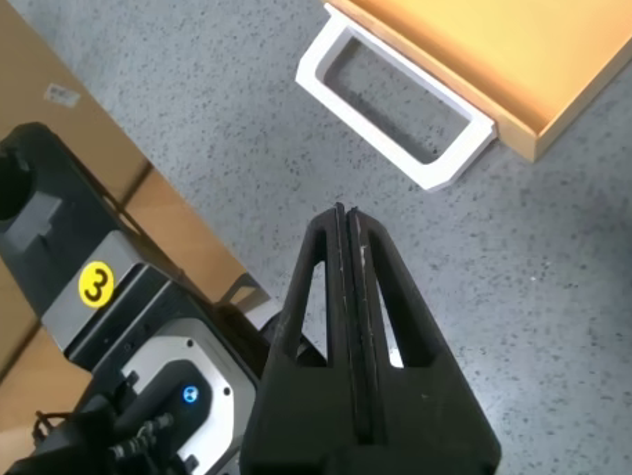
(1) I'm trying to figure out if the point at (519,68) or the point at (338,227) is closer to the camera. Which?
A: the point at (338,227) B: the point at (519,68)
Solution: A: the point at (338,227)
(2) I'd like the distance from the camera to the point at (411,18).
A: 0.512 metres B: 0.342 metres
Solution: B: 0.342 metres
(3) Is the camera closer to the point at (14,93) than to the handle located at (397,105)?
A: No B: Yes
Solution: A: No
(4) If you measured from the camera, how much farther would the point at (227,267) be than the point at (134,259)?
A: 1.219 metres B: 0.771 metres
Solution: B: 0.771 metres
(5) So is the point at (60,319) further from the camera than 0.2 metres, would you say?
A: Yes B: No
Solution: A: Yes
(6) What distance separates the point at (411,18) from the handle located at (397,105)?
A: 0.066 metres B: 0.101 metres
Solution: A: 0.066 metres
